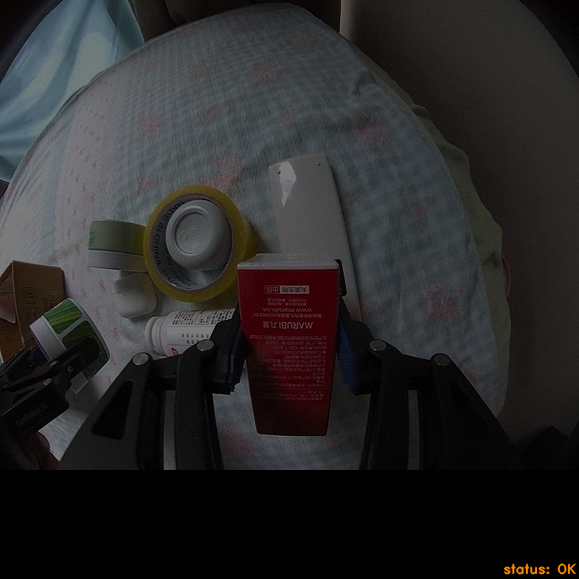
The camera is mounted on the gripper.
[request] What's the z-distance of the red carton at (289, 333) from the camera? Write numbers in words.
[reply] four inches
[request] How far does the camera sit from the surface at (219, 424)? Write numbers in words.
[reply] eight inches
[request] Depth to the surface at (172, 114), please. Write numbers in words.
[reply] eleven inches
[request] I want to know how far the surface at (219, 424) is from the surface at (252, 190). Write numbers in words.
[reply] eleven inches
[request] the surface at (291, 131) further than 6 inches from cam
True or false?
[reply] true
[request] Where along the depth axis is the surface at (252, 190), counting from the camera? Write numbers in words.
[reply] ten inches
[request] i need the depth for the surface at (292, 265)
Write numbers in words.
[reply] four inches
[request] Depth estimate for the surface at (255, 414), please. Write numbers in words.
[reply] four inches
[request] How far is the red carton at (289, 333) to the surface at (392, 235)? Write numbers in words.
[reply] seven inches
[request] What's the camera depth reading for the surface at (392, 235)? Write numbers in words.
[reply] nine inches
